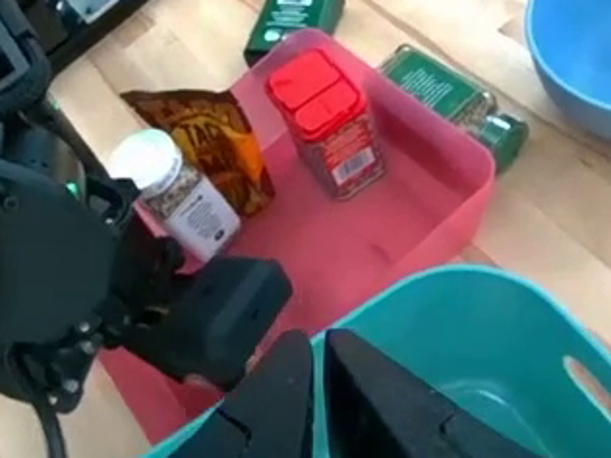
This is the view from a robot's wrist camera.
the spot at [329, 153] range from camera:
0.41 m
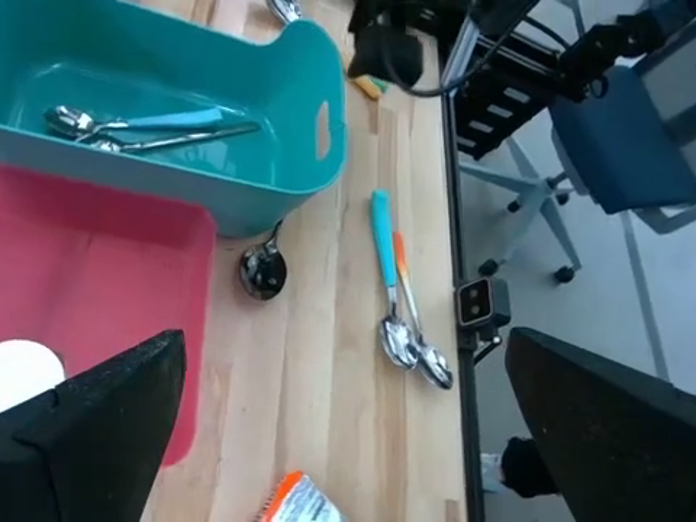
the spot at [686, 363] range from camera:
2.06 m
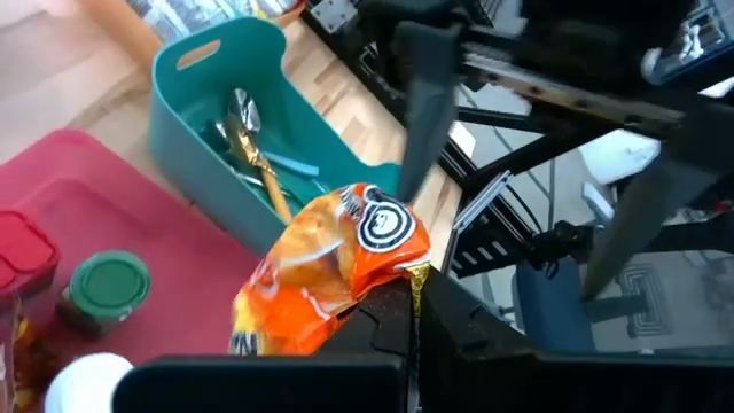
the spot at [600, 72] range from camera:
0.15 m
